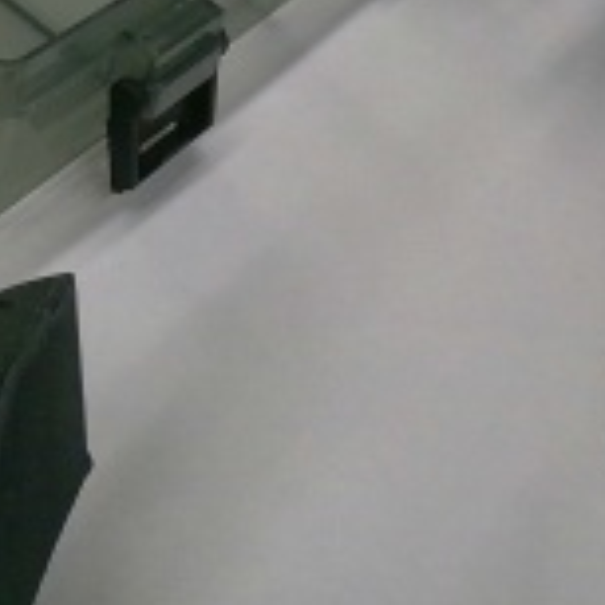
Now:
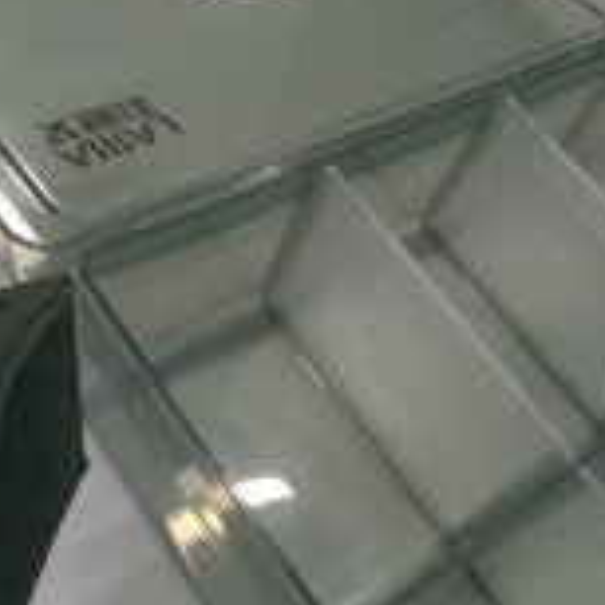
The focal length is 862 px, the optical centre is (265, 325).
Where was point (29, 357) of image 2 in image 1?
on the gripper
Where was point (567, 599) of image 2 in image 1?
out of view
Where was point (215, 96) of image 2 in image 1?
out of view
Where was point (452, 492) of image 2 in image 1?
out of view
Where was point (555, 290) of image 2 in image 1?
out of view
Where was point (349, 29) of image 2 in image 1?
out of view
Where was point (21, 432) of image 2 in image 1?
on the gripper
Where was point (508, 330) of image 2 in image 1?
out of view
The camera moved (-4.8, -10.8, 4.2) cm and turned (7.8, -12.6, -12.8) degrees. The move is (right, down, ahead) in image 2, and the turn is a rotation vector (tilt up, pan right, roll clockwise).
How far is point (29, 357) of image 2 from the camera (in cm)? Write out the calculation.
In image 1: it moves with the camera, so can't triangulate
Depth ~ 8.4 cm
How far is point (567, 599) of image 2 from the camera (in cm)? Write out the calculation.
In image 1: out of view, so can't triangulate
Depth ~ 14.2 cm
